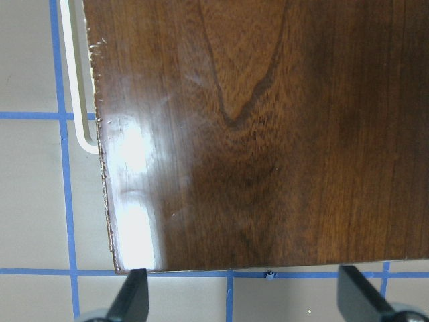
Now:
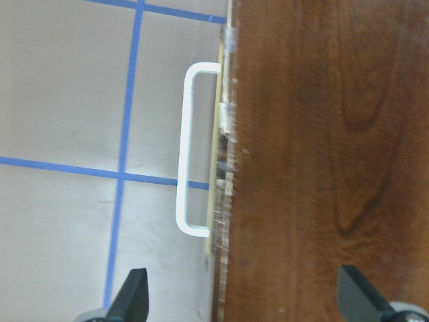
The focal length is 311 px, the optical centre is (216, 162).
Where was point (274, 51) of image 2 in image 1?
out of view
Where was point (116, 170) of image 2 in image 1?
[56, 110]
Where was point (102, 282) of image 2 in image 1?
[65, 224]
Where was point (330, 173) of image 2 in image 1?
[208, 54]
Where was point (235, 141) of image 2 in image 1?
[90, 30]
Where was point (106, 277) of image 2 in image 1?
[68, 219]
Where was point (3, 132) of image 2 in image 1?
out of view
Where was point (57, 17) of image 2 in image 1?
out of view
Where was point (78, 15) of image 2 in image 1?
out of view
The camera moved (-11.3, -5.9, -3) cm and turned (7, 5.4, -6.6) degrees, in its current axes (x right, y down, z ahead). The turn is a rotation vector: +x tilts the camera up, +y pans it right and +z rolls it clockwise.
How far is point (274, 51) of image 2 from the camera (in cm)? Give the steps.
In image 1: out of view, so can't triangulate
Estimated depth ≈ 24.4 cm
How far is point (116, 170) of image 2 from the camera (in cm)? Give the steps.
In image 1: (56, 110)
Lens distortion: small
With the camera's turn undone = (56, 110) rotated by (-7, -5.4, 6.6) degrees = (25, 126)
Disparity in x = 25 − 116 = -91 px
Pixels from centre = 25 − 216 = -191 px
Depth = (focal length × move right − pixels from centre × move ahead) ÷ disparity = (311 × (-11.3) − (-191) × (-3)) ÷ (-91) = (-3514.3 − 573) ÷ (-91) = -4087.3 ÷ (-91) = 44.9 cm
